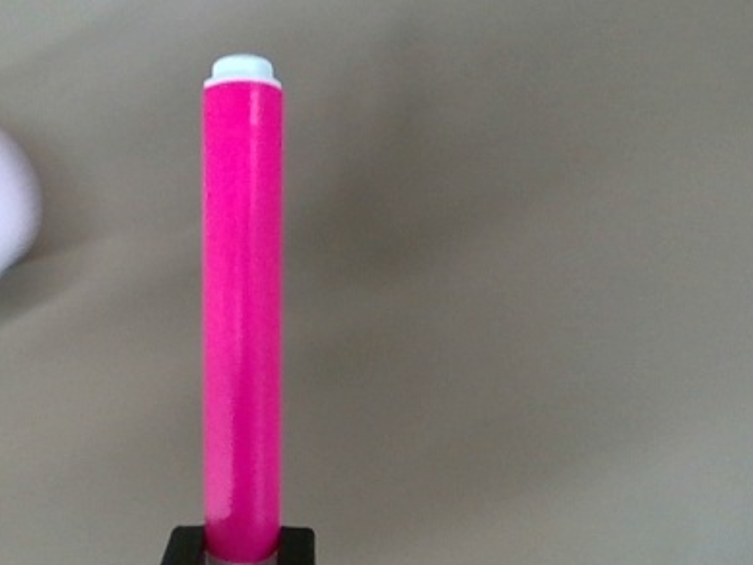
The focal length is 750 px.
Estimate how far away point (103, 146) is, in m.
0.32
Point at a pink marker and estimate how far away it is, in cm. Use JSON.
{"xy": [239, 94], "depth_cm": 13.2}
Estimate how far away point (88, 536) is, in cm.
41.8
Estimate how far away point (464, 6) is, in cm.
29.3
